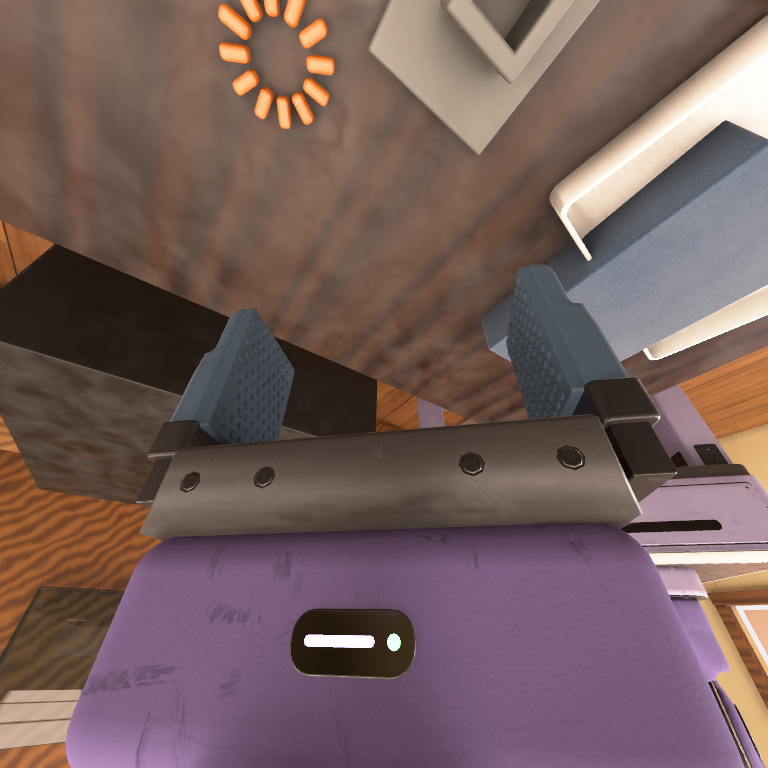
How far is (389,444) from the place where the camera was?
0.222 ft

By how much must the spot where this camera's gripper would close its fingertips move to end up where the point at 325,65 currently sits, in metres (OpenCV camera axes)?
(-0.039, -0.180, 0.076)

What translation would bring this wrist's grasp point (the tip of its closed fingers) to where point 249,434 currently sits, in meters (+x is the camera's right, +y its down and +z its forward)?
(-0.047, 0.040, -0.021)

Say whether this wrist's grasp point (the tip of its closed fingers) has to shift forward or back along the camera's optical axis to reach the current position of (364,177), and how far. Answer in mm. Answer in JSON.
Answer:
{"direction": "forward", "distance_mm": 135}

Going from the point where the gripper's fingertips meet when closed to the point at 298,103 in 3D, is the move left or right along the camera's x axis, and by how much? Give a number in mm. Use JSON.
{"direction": "left", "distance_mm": 60}

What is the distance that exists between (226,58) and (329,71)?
6.5cm

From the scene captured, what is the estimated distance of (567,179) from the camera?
0.257 meters

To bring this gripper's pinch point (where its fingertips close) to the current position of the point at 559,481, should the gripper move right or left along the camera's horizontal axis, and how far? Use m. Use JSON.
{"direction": "right", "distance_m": 0.030}

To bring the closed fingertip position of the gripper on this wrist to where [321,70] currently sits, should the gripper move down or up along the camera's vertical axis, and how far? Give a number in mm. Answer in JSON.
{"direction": "up", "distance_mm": 179}

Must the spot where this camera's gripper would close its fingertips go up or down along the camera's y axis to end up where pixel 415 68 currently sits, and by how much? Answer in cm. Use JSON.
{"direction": "up", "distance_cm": 17.9}

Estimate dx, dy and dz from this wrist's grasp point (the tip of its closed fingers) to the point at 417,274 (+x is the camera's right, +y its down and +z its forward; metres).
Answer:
(0.034, -0.092, 0.206)

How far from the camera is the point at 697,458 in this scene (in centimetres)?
60.2

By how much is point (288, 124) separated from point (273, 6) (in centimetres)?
5.5

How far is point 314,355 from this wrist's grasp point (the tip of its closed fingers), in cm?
41.6

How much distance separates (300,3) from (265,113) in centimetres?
6.1

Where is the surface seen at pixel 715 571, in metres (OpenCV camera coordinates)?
(0.565, 0.320, 0.547)

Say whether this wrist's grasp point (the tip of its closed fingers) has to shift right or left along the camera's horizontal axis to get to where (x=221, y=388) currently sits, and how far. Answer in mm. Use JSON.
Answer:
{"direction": "left", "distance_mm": 51}

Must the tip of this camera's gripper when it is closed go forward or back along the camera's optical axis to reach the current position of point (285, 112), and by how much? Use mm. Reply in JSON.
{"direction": "forward", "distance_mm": 95}

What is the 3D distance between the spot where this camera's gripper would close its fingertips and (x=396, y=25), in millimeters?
200

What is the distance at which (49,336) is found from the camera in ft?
1.089
